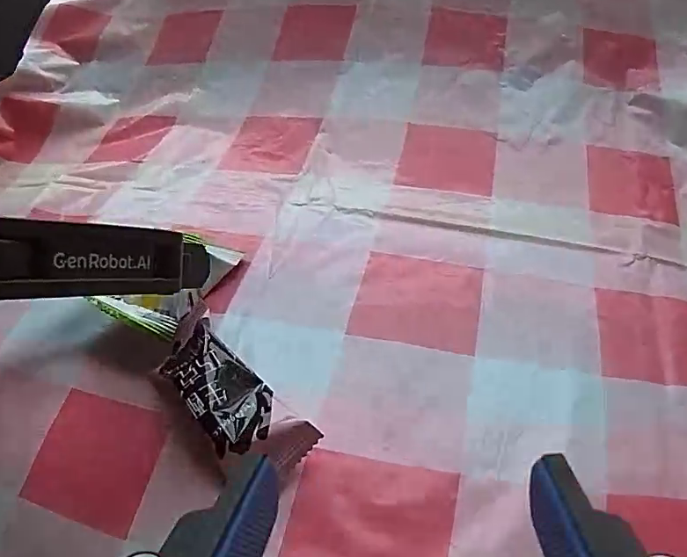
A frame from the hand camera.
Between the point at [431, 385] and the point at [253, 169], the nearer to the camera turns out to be the point at [431, 385].
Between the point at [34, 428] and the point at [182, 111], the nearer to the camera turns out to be the point at [34, 428].
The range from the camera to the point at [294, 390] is 21.2 centimeters.
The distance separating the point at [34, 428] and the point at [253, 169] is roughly 19.4 centimeters.
